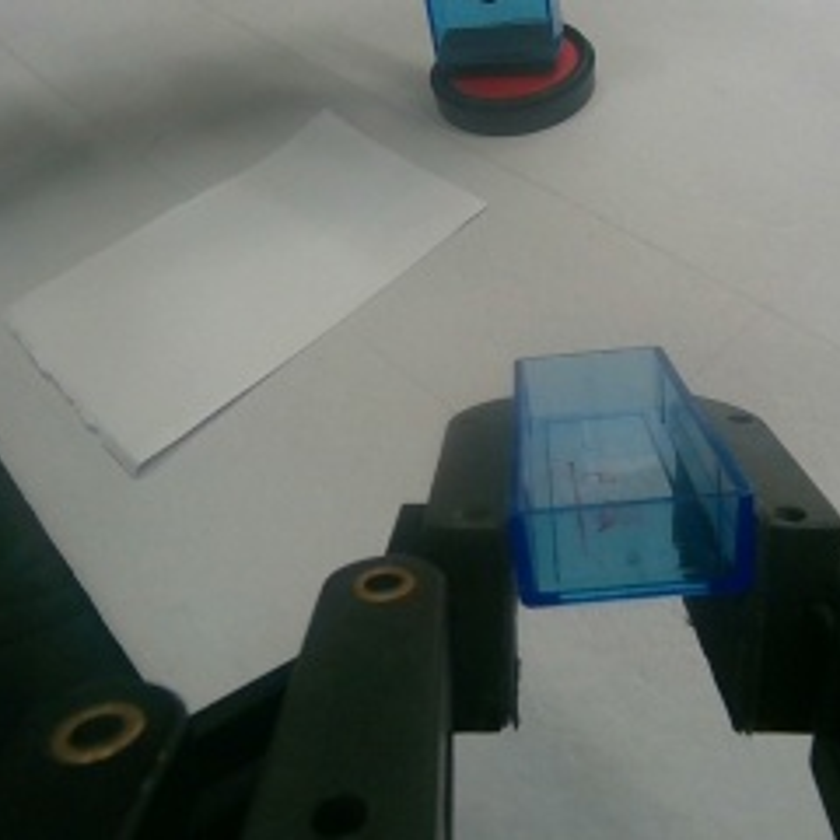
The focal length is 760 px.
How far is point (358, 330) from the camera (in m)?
0.253
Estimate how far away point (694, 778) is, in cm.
16.3
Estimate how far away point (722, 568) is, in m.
0.077
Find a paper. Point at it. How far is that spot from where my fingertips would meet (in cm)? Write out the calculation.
Where the fingertips would meet: pixel (590, 463), depth ≈ 11.2 cm
Paper: pixel (159, 330), depth ≈ 26.5 cm
Forward = object depth - fingertip depth = 26.5 - 11.2 = 15.3 cm
Right of the fingertips ≈ -13.8 cm
Down from the fingertips ≈ -3.7 cm
Straight-line distance = sqrt(forward^2 + right^2 + down^2) = sqrt(15.3^2 + (-13.8)^2 + (-3.7)^2) = 20.9 cm
